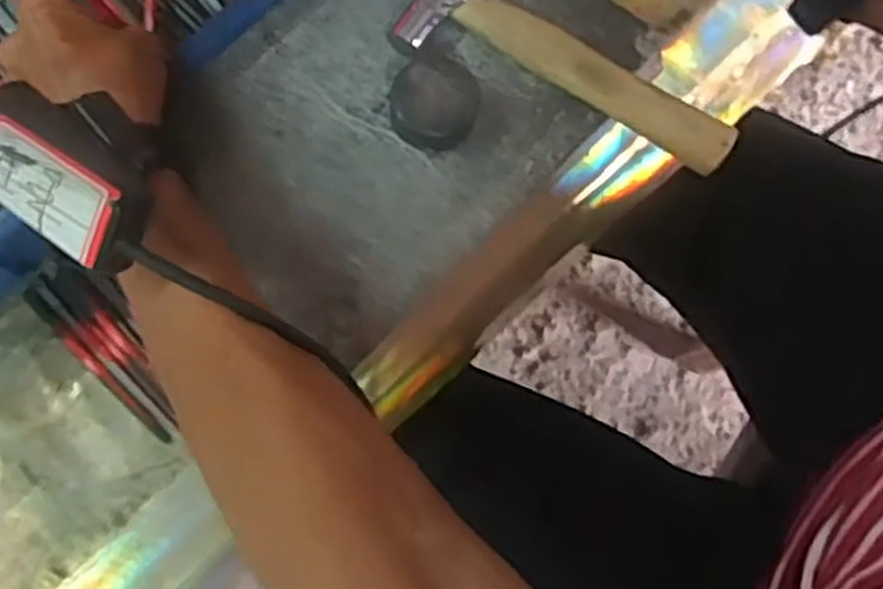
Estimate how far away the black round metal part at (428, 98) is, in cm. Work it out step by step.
Edge pixels: (433, 54), (433, 153)
True span ≈ 4.4 cm
Span in pixels = 153 − 54 = 99 px
Focal length ≈ 880 px
Depth = focal length × true span / span in pixels = 880 × 4.4 / 99 = 39.1 cm
